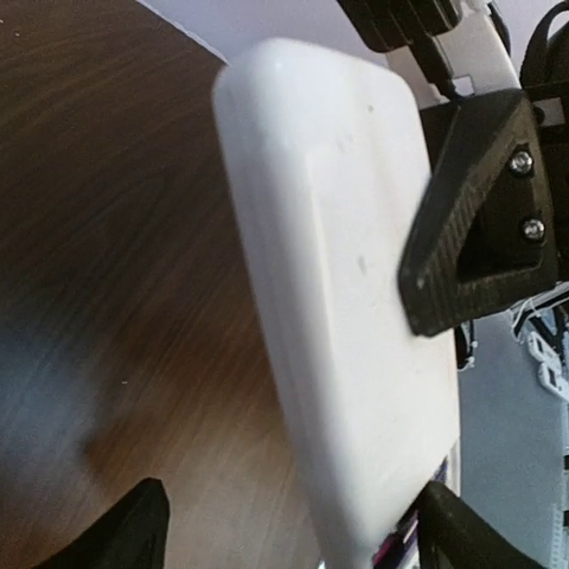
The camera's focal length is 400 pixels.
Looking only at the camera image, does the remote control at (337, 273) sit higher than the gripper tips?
Yes.
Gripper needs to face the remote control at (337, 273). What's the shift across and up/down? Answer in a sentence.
Aiming the tool tip at the remote control at (337, 273) without moving forward requires 0.7 centimeters right and 6.5 centimeters up.
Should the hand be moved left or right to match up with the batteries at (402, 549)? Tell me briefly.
The batteries at (402, 549) are positioned to the gripper's right.
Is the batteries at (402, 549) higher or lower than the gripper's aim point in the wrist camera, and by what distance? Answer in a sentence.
The TCP, moving up or down in the tool frame to center on the batteries at (402, 549), needs to go 0.3 centimeters down.
